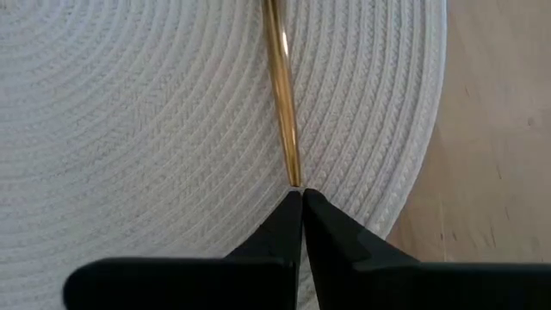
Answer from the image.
Find the distance between the thin gold utensil at <282, 95> and the gold rod at <294, 176>. Round it. Spell it out. -> three centimetres
Which is more close to camera, the spot at <461, 145> or the spot at <3, 182>? -> the spot at <461, 145>
Can you estimate how far the spot at <145, 119> is from the spot at <461, 145>? Round it. Spell it out. -> twelve centimetres
What's the range from the camera to the thin gold utensil at <282, 95>? Round it. Spell it out. -> eleven centimetres
